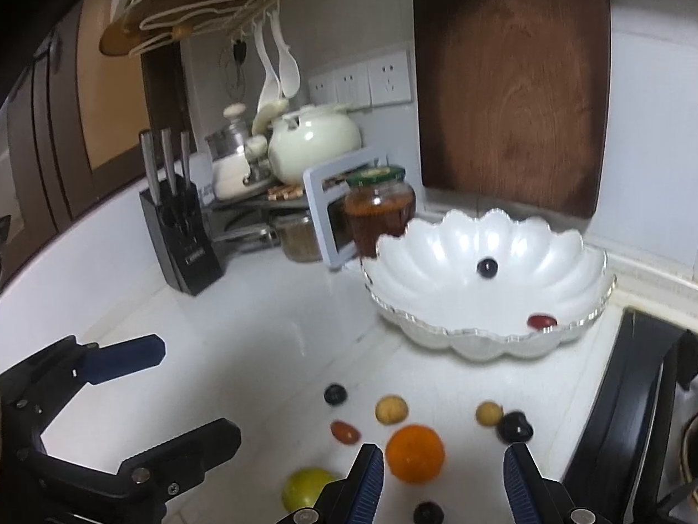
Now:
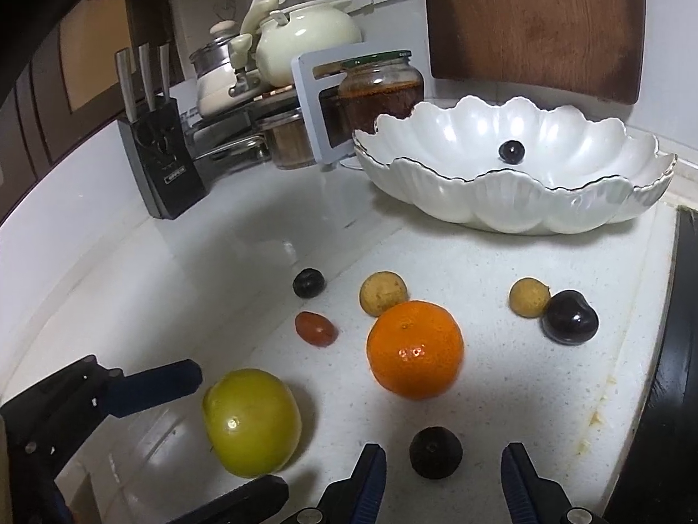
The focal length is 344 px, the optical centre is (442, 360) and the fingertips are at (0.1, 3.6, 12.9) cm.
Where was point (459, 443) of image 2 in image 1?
[443, 511]
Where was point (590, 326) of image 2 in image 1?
[527, 436]
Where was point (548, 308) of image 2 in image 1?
[500, 422]
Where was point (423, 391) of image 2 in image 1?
[420, 479]
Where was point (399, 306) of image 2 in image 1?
[405, 429]
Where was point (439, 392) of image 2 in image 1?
[430, 479]
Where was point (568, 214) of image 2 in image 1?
[522, 347]
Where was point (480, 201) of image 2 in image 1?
[456, 343]
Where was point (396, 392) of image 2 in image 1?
[403, 479]
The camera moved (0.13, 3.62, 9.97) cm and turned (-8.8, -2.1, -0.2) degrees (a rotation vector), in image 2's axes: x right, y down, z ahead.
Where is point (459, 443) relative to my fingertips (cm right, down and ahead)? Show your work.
Match in image 1: (443, 511)
Lens distortion: small
Corrected for the turn = (443, 511) rotated by (8.8, 2.1, 0.2) degrees = (455, 452)
Shift in y = 452 − 443 = 9 px, too small to triangulate
Depth ≈ 14.0 cm
Right of the camera = (x − centre x) × depth ÷ focal length = (459 − 442) × 14.0 ÷ 344 = 0.7 cm
Down from the camera = (y − centre y) × depth ÷ focal length = (443 − 360) × 14.0 ÷ 344 = 3.4 cm
Offset = (right, down, depth) − fingertips = (0.7, 3.4, 14.0) − (0.1, 3.6, 12.9) = (0.6, -0.2, 1.1) cm
If I closed now, would that point be between the fingertips? maybe
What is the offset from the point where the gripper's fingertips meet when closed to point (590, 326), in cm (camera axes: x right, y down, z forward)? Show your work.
Match in image 1: (527, 436)
Lens distortion: too large to triangulate
Depth ≈ 16.0 cm
Right of the camera ≈ 7.4 cm
Down from the camera ≈ -1.7 cm
Offset = (right, down, depth) − fingertips = (7.4, -1.7, 16.0) − (0.1, 3.6, 12.9) = (7.3, -5.3, 3.1) cm
If I closed now, would that point be between the fingertips? no
